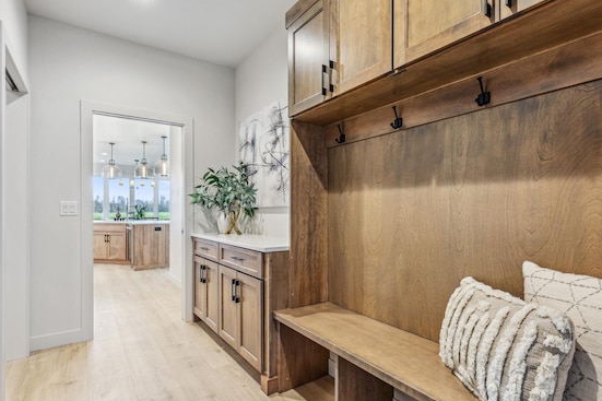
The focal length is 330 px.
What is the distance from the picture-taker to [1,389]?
1725 millimetres

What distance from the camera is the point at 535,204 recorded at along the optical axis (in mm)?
1244

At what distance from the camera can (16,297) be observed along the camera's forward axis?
101 inches

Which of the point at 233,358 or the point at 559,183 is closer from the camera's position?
the point at 559,183

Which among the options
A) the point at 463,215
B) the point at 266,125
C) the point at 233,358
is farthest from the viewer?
the point at 266,125

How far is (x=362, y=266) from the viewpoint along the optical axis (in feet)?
6.52

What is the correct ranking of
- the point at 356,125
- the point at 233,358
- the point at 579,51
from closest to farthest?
the point at 579,51
the point at 356,125
the point at 233,358

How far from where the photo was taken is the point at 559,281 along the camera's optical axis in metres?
1.07

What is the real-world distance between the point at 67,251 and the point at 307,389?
2295 mm

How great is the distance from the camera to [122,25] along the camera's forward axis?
292 cm

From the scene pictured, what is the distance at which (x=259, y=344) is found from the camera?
6.99ft

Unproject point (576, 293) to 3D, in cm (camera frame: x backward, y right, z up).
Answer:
(-100, 83, -28)

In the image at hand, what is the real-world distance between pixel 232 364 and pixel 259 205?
1.34 meters

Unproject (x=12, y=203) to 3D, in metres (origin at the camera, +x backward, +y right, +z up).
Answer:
(-2.57, -2.20, -0.02)

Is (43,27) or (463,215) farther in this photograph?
(43,27)

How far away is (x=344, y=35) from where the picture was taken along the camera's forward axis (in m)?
1.66

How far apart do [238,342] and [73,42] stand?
290 cm

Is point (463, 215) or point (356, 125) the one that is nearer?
point (463, 215)

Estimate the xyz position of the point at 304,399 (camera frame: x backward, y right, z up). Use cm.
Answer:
(-204, 2, -121)

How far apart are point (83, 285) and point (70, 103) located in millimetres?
1585

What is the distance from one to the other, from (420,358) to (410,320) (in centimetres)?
30

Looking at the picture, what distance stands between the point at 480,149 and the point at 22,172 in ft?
10.4

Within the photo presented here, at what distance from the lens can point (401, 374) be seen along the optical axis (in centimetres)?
127
